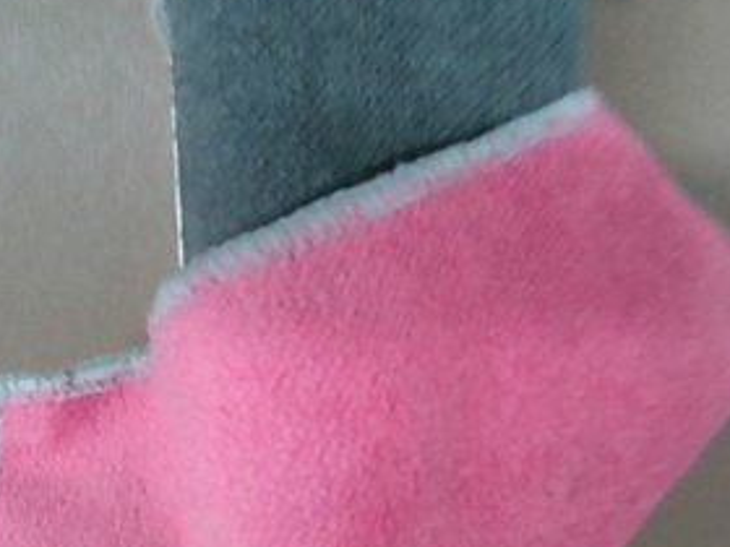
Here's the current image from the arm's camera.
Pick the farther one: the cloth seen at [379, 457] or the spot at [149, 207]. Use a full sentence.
Between the cloth seen at [379, 457] and the spot at [149, 207], the greater distance from the camera belongs to the spot at [149, 207].

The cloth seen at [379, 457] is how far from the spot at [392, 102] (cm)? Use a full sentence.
Measured point to point, the spot at [392, 102] and the cloth seen at [379, 457] are 5.6 centimetres apart.

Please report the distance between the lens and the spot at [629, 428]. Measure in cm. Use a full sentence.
The camera is separated from the spot at [629, 428] by 17.4 centimetres.

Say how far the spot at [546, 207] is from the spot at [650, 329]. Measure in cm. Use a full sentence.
The direct distance between the spot at [546, 207] and the spot at [650, 329] works out to 2.9 centimetres.

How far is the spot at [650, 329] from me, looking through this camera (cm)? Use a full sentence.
The z-distance from the camera to the spot at [650, 329] is 17.6 centimetres.

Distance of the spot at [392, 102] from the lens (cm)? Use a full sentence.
The estimated depth of the spot at [392, 102] from the camera is 16.3 centimetres.

